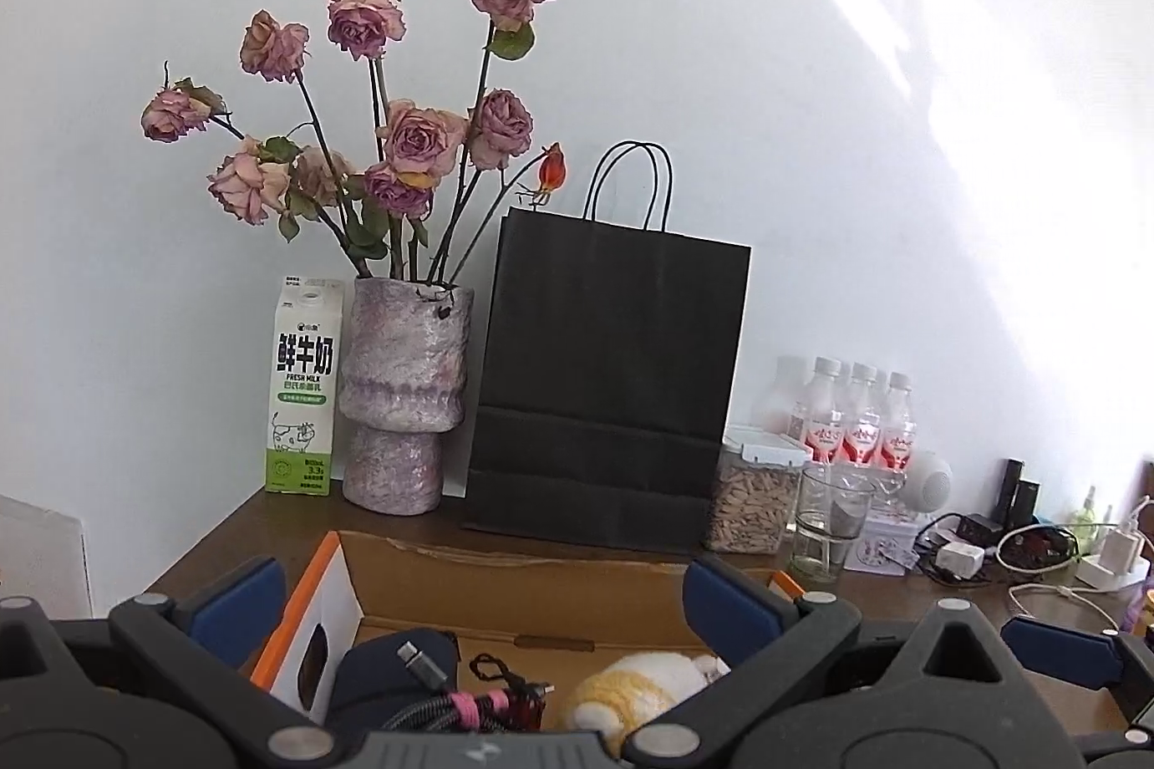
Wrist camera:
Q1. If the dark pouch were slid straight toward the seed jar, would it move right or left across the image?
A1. Right.

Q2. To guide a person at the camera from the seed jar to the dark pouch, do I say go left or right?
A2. Left.

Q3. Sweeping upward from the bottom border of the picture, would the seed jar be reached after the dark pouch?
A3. Yes.

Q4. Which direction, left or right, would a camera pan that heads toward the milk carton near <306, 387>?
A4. Left.

